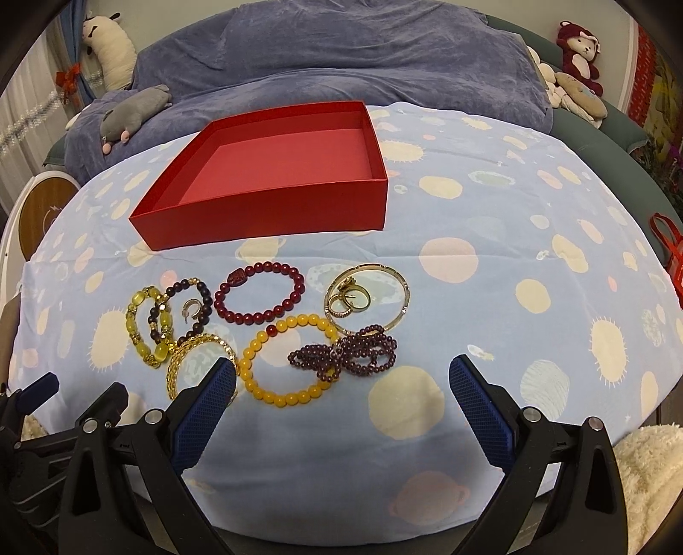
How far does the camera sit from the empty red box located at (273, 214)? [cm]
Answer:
20.2
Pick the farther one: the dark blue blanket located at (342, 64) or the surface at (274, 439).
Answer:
dark blue blanket located at (342, 64)
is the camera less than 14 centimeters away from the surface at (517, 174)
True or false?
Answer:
false
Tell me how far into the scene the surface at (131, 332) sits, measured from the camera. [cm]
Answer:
17.1
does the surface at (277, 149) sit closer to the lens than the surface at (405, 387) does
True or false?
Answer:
false
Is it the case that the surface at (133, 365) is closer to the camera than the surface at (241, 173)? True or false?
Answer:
true
